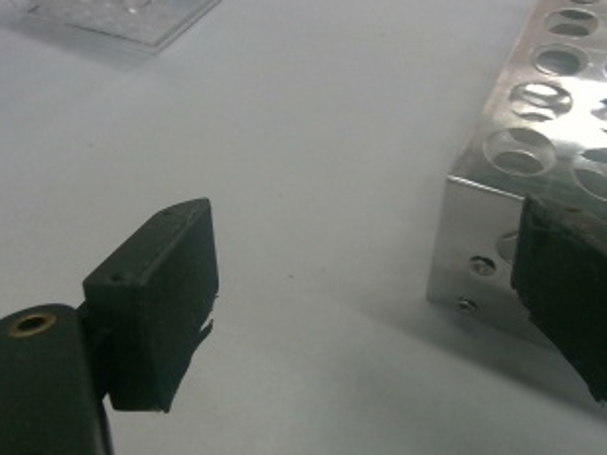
<question>Pixel (28, 52) closer than 75 cm to the lens? Yes or no?</question>
<answer>yes</answer>
<question>Compute the depth of pixel (501, 142) in camera coordinates. Give it in centimeters. Answer in a sentence.</question>
<answer>Pixel (501, 142) sits about 11.9 cm away.</answer>
<question>What's the front-to-back distance from pixel (245, 357) to pixel (24, 125), relative to the camera? Give it in centimeters. Answer in a sentence.</question>
<answer>My estimate is 11.4 cm.</answer>
